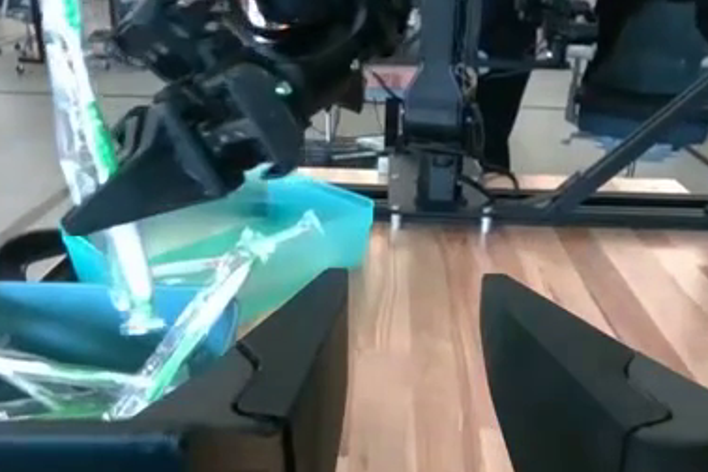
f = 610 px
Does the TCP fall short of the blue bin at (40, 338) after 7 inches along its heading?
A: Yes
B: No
A

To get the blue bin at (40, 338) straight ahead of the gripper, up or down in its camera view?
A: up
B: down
B

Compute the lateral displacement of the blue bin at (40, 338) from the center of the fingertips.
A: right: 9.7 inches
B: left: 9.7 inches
B

